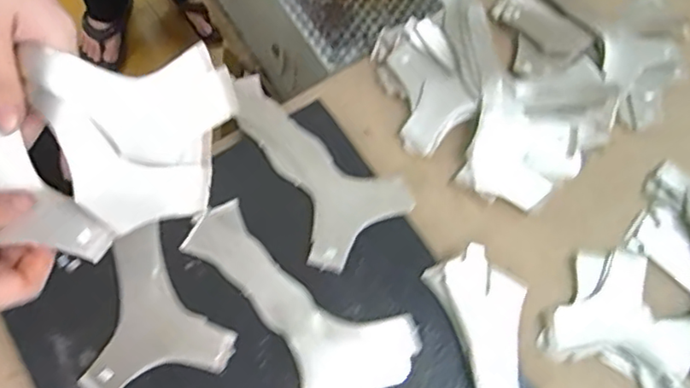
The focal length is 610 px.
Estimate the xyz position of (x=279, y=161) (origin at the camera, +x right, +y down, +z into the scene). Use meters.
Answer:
(-0.054, -0.027, 0.503)

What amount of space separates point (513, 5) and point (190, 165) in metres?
0.382

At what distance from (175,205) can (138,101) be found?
0.065m

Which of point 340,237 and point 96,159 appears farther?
point 340,237

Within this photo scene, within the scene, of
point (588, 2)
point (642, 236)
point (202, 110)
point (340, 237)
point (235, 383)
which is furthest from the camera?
point (588, 2)

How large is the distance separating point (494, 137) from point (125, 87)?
0.320m

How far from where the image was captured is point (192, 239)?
0.469 meters

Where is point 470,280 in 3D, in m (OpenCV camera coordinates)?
(0.095, 0.066, 0.469)

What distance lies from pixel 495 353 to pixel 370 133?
21.7cm

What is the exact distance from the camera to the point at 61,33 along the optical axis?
0.320m

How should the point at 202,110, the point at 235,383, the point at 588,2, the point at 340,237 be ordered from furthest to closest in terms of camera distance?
the point at 588,2 > the point at 340,237 > the point at 235,383 > the point at 202,110

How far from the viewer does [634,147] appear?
1.831ft

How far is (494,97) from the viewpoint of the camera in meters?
0.536

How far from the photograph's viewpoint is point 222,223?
0.475m

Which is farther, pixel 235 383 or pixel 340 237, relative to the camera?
pixel 340 237

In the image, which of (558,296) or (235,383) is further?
(558,296)

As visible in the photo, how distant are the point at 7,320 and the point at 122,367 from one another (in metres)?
0.096

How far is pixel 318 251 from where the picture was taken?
0.471m

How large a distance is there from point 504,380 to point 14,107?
1.197 ft

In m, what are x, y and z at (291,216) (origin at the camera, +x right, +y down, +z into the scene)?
(-0.043, 0.018, 0.485)

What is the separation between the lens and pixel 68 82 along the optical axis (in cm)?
32.1

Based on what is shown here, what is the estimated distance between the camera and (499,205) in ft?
1.716

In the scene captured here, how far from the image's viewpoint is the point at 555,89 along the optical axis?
21.48 inches
